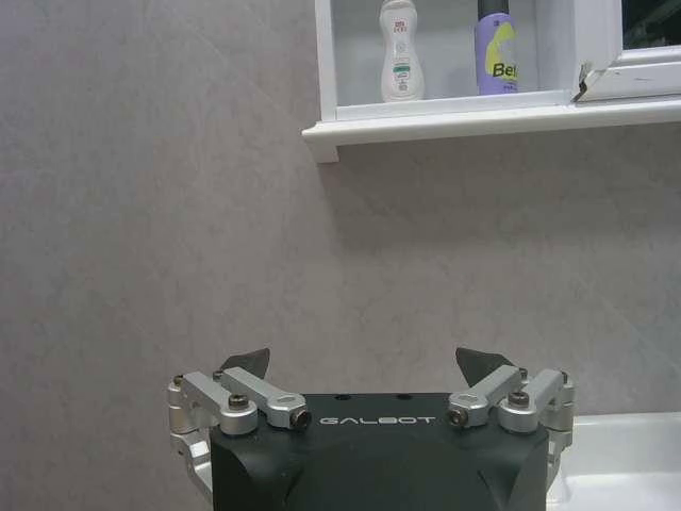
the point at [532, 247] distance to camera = 56.0 cm.
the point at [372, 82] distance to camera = 55.9 cm.
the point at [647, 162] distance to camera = 54.6 cm.
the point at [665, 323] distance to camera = 55.4 cm.
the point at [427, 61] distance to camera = 55.4 cm.
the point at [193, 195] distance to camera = 57.6 cm.
